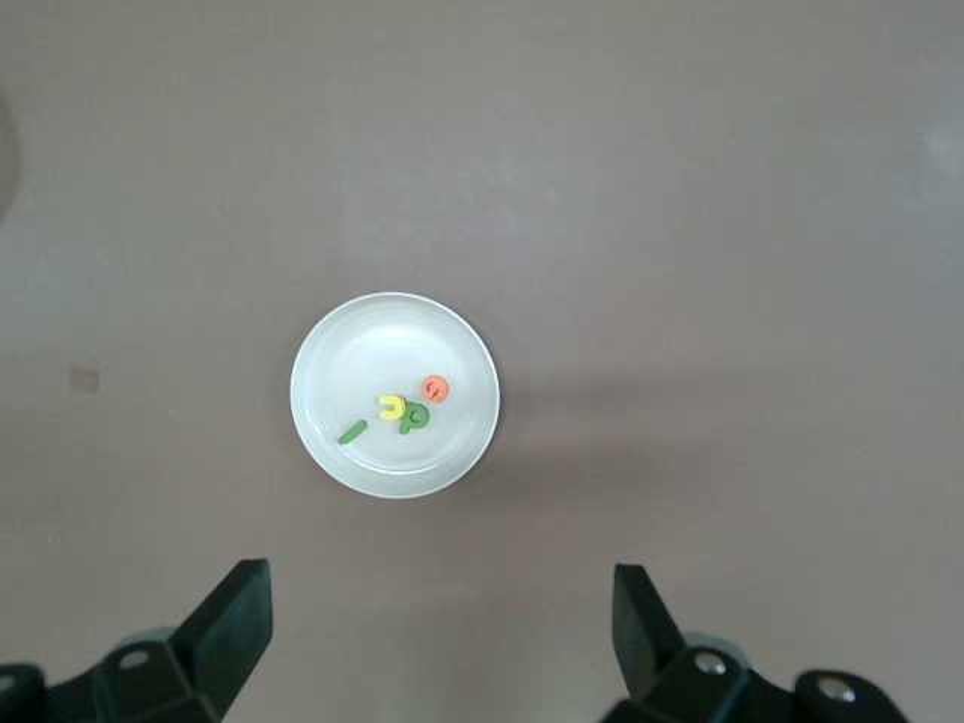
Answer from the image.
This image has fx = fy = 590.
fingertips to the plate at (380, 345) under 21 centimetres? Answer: No
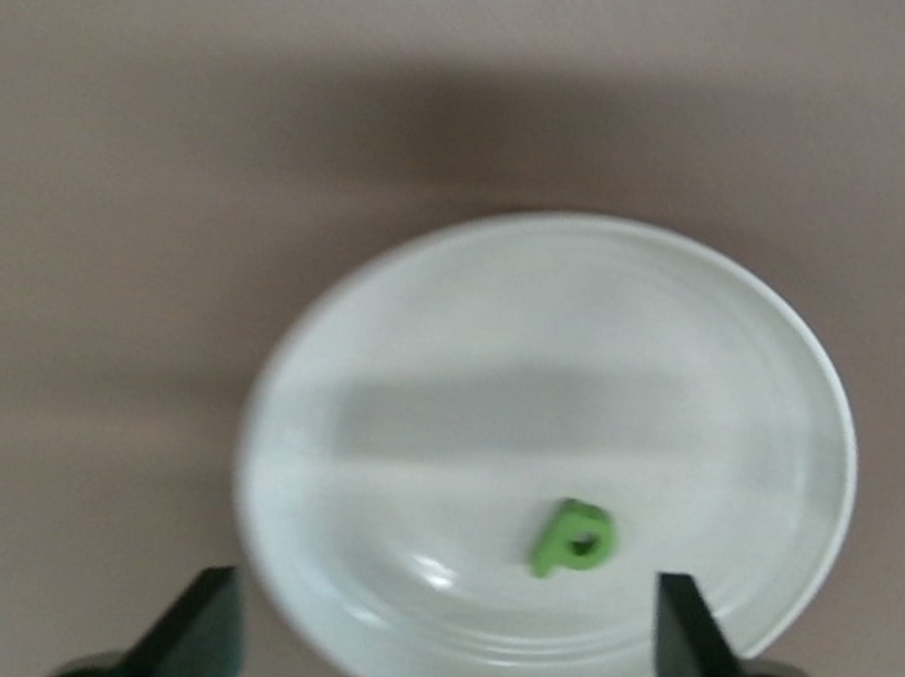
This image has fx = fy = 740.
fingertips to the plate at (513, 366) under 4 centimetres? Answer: No
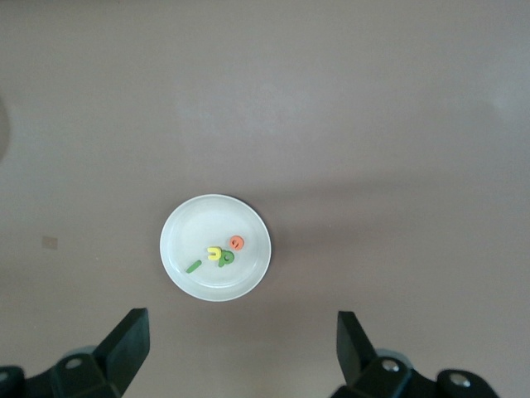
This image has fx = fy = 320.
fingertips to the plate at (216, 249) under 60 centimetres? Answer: Yes
